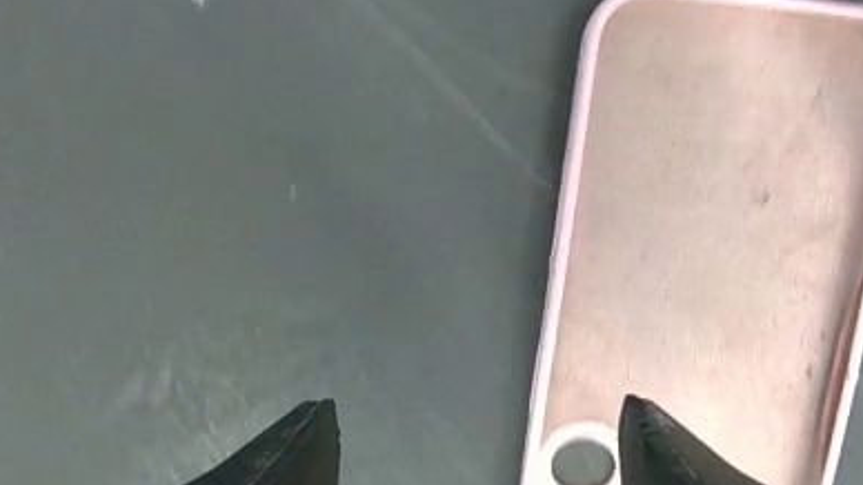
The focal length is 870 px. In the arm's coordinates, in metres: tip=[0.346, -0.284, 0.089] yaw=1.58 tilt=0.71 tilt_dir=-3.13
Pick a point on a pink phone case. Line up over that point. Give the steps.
Pink phone case: pixel (741, 119)
Going straight down, the gripper lands at: (477, 340)
Offset right in the picture ≈ 0.063 m
Offset up in the picture ≈ 0.054 m
Picture right, in the arm's axes = (cos(yaw), sin(yaw)) = (cos(1.58), sin(1.58)) = (-0.009, 1.000)
Picture up, in the arm's axes = (-sin(yaw), cos(yaw)) = (-1.000, -0.009)
Move = offset right × picture right + offset up × picture up = 0.063 × (-0.009, 1.000) + 0.054 × (-1.000, -0.009) = (-0.055, 0.063) m
Target = tip + move = (0.346, -0.284) + (-0.055, 0.063) = (0.291, -0.221) m
Length of the move = √((-0.055)² + 0.063²) = 0.084 m
Lined up to begin with (within 0.02 m)? 0.084 ≥ 0.02, so no
